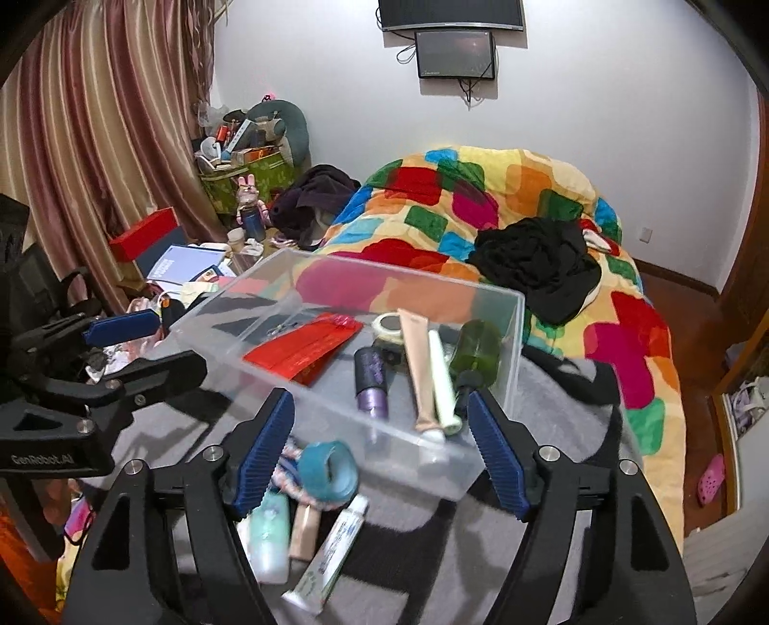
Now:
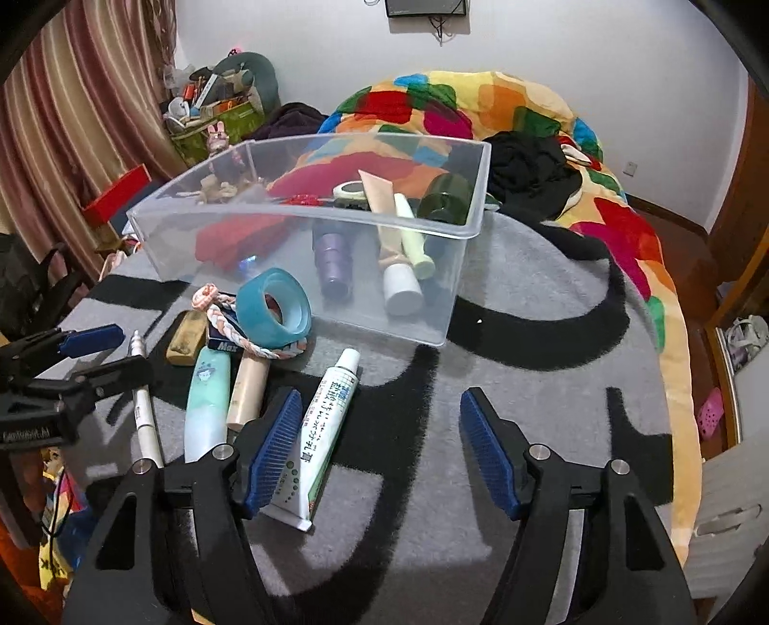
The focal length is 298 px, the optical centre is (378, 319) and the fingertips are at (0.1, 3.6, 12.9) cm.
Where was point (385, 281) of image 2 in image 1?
[420, 445]
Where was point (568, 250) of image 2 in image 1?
[578, 395]
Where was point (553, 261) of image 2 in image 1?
[562, 413]
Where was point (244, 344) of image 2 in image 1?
[305, 499]
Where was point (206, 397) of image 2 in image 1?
[271, 533]
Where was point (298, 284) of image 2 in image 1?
[349, 450]
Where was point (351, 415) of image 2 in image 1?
[387, 552]
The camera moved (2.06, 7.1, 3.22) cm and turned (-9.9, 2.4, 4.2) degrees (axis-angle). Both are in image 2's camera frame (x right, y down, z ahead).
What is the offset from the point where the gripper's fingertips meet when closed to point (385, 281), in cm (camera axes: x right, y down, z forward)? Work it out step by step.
Same point in image 1: (420, 445)
Lens distortion: too large to triangulate
Depth by eye ≈ 13.2 cm
Right of the camera = (x − centre x) × depth / focal length = (385 − 378) × 13.2 / 298 = 0.3 cm
Down from the camera = (y − centre y) × depth / focal length = (281 − 319) × 13.2 / 298 = -1.7 cm
From the fingertips = (right, down, depth) − fingertips = (0.3, -1.7, 13.2) − (0.1, 3.6, 12.9) = (0.2, -5.3, 0.3) cm
Between the fingers? no
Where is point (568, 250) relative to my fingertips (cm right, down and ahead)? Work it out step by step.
Same point in image 1: (578, 395)
Lens distortion: too large to triangulate
Depth by eye ≈ 19.2 cm
Right of the camera ≈ 14.8 cm
Down from the camera ≈ -5.3 cm
From the fingertips = (right, down, depth) − fingertips = (14.8, -5.3, 19.2) − (0.1, 3.6, 12.9) = (14.7, -8.9, 6.3) cm
Between the fingers? no
